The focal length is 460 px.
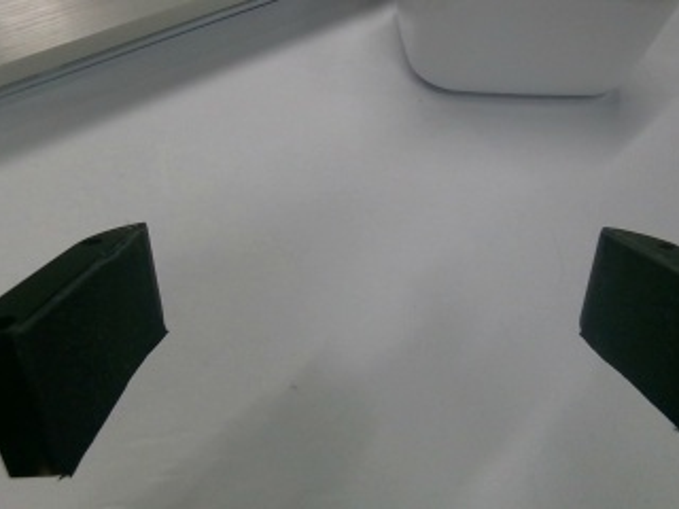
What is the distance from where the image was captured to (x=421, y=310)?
0.524 feet

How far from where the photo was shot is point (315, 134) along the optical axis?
211 mm

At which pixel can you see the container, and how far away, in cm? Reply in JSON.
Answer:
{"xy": [527, 41], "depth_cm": 20.4}

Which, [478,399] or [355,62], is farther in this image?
[355,62]

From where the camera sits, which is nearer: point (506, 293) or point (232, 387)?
point (232, 387)

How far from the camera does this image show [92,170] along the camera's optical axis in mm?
190

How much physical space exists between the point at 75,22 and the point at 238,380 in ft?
0.668

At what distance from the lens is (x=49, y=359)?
0.213ft

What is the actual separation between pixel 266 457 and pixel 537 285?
0.365ft

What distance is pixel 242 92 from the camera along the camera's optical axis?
227 mm

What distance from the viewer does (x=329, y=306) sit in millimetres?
159

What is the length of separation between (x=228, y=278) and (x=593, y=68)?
0.194 m

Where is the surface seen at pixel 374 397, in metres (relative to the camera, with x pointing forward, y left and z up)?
(0.141, -0.011, -0.044)

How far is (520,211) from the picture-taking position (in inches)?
7.49

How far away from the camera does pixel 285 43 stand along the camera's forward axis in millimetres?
255

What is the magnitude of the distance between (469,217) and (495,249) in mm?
17

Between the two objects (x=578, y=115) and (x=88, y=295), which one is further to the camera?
(x=578, y=115)

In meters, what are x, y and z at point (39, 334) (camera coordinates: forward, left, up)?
(0.063, 0.041, -0.011)
